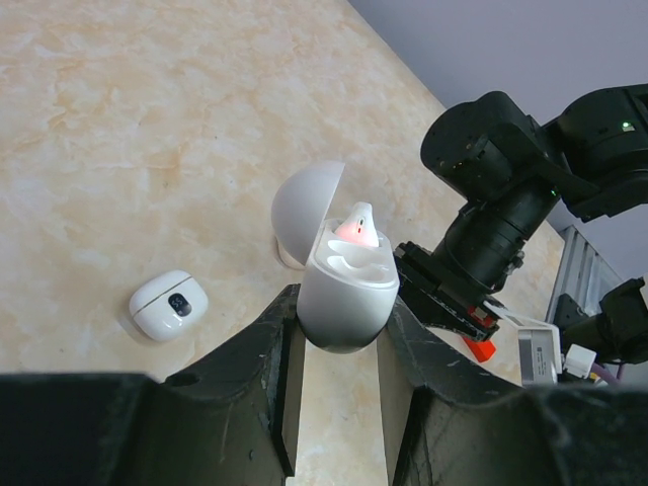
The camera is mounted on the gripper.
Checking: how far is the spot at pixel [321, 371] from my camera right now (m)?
The spot at pixel [321, 371] lies at roughly 0.390 meters from the camera.
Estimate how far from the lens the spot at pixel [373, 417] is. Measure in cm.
The estimated depth of the spot at pixel [373, 417] from the camera is 39.5 centimeters.
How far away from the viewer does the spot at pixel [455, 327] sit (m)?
The spot at pixel [455, 327] sits 0.342 meters from the camera.
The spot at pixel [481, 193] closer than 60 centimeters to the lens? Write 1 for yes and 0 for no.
1
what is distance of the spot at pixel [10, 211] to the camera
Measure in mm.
The distance between the lens and the spot at pixel [10, 211] is 320 millimeters.
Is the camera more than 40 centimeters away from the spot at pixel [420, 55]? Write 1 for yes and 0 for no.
1
